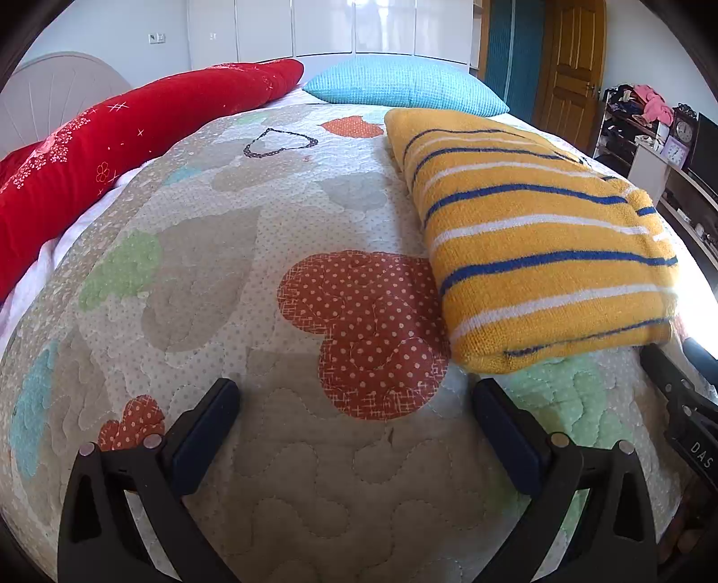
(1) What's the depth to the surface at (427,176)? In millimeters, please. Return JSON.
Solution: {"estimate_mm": 136}
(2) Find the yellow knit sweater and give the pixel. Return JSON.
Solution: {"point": [534, 233]}
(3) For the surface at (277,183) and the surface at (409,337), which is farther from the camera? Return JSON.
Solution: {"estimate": "surface at (277,183)"}
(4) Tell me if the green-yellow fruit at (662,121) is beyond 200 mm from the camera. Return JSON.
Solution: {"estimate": null}
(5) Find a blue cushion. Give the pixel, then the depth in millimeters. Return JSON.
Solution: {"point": [404, 85], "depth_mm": 421}
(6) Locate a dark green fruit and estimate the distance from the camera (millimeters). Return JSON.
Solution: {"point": null, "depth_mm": null}
